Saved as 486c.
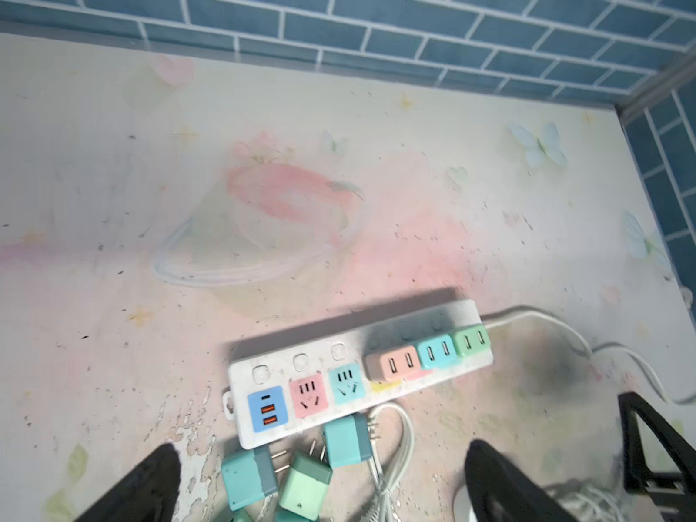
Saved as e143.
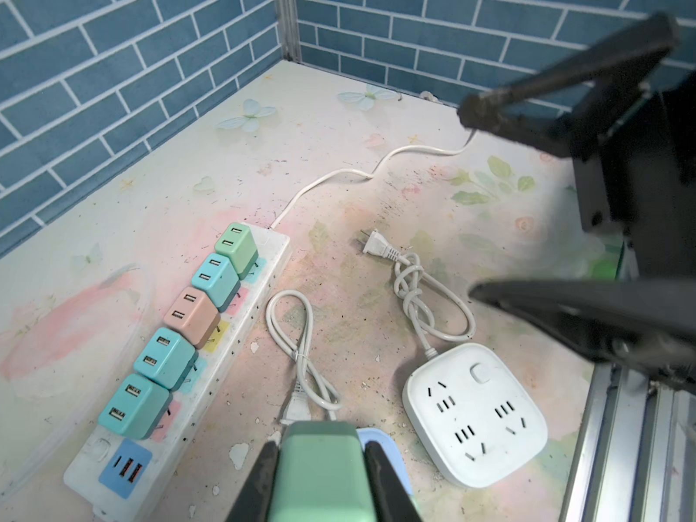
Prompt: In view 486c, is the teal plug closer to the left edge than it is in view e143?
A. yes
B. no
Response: B

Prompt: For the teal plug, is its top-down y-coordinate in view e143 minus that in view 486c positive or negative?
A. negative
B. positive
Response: A

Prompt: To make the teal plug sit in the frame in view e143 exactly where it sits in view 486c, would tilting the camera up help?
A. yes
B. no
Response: A

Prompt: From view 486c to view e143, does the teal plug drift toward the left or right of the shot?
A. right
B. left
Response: B

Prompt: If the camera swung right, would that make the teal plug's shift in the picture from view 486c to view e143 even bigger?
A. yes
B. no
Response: A

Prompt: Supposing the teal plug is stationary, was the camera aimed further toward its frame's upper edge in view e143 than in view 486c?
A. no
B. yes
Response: A

